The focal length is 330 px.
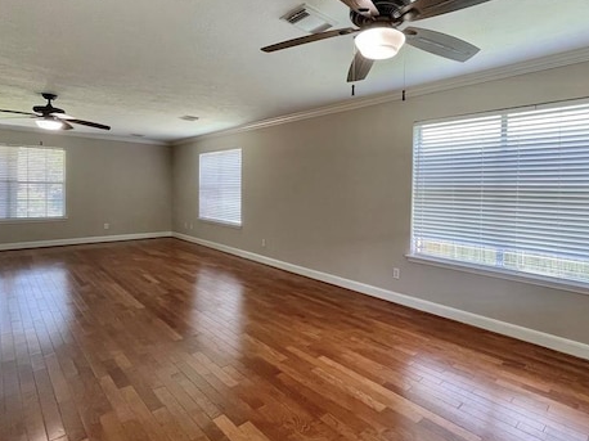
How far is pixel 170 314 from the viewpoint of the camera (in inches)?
147

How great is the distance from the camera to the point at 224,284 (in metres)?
4.83

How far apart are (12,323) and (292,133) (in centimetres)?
401

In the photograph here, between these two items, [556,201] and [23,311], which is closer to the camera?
[556,201]

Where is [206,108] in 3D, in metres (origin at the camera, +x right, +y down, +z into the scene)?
(-1.26, -1.67, 4.85)

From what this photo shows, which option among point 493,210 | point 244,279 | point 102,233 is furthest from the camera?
point 102,233

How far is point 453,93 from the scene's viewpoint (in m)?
3.27

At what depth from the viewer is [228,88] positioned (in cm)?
380

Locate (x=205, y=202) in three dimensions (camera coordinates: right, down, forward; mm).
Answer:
(-1987, -455, 7716)

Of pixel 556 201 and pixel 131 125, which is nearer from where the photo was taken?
pixel 556 201

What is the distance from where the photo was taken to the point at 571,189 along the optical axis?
2596 millimetres

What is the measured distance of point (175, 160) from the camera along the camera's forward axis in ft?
28.9

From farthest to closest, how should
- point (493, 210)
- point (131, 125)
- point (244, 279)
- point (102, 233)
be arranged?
point (102, 233), point (131, 125), point (244, 279), point (493, 210)

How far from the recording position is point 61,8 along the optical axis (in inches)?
85.4

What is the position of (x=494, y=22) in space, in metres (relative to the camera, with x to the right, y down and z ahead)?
(1.40, -1.39, 2.10)

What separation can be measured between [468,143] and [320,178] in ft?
6.94

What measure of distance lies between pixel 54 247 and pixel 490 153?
832 cm

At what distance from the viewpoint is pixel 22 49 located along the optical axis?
288 cm

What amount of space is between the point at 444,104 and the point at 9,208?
827 centimetres

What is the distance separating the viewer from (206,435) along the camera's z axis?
1.96 meters

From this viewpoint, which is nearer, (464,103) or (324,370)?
(324,370)

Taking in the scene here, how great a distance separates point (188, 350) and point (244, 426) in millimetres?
1111

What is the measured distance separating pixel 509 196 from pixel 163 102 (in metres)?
4.36
